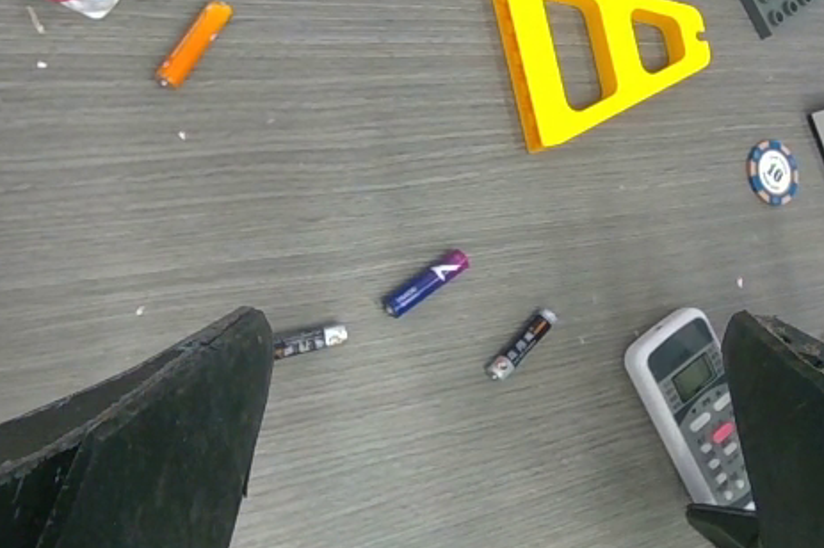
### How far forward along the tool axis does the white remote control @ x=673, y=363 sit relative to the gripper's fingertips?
12.1 centimetres more.

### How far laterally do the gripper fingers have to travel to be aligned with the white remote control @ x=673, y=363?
Maybe 8.1 centimetres right.

